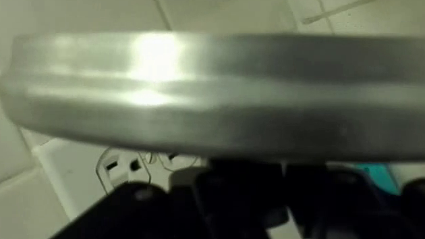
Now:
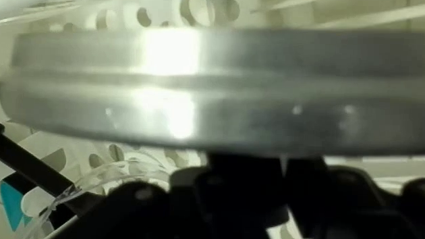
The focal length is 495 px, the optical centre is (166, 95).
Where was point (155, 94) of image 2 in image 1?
moved
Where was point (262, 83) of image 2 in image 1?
moved
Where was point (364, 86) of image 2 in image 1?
moved
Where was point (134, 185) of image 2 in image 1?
on the gripper
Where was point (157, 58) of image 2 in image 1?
moved
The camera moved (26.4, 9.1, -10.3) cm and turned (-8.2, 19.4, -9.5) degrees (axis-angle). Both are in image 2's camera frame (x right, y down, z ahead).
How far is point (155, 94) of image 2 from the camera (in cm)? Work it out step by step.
Match in image 1: it moved, so can't triangulate
Depth ≈ 10.0 cm
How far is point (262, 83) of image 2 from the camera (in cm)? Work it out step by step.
Match in image 1: it moved, so can't triangulate
Depth ≈ 9.3 cm
